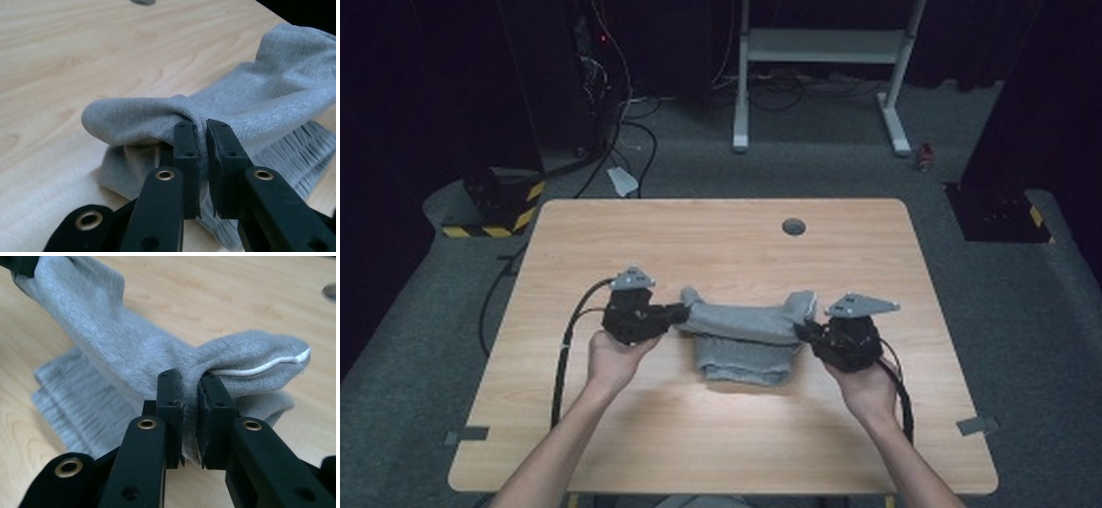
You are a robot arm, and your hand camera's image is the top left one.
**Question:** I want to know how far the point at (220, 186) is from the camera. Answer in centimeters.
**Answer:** 7.9 centimeters

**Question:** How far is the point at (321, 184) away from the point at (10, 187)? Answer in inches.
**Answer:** 11.4 inches

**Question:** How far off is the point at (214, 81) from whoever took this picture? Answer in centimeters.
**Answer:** 29.6 centimeters

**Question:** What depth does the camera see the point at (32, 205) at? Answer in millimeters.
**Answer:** 169 millimeters

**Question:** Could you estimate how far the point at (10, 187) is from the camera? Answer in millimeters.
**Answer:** 173 millimeters

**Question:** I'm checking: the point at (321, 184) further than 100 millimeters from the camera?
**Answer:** Yes

